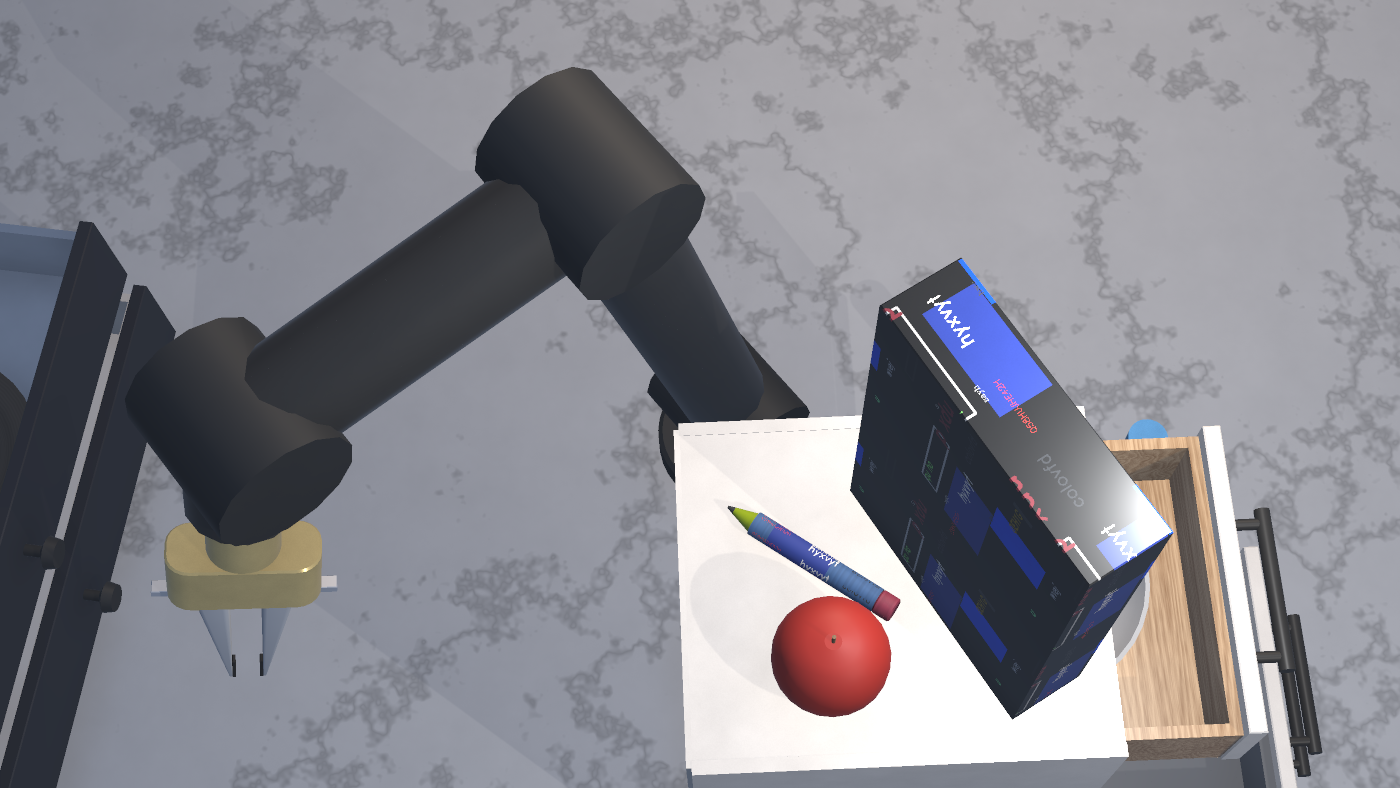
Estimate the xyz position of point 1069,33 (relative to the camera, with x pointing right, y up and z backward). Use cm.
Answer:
(37.6, 36.7, -194.0)

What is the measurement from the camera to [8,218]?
187.9 cm

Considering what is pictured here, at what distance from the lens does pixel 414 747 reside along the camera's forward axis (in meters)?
1.667

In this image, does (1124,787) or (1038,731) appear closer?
(1038,731)

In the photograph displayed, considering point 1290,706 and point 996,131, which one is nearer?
point 1290,706

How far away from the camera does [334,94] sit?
1928mm

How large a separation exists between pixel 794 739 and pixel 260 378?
1.313ft

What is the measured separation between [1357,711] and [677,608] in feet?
1.978

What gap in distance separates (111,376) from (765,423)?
2.275 feet

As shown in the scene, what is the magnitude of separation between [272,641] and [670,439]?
19.16 inches

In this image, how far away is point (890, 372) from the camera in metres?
1.043

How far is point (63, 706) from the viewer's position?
163.6 cm

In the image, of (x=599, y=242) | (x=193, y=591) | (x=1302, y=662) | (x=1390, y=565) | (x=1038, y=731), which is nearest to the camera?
(x=599, y=242)

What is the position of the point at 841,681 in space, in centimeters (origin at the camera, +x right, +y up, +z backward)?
(8.5, -17.3, -114.8)

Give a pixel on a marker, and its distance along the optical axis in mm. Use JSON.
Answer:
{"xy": [818, 563], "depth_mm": 1225}

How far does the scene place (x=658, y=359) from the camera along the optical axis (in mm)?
1423

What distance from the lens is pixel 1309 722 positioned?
151.5 cm

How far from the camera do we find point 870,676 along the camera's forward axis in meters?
1.154
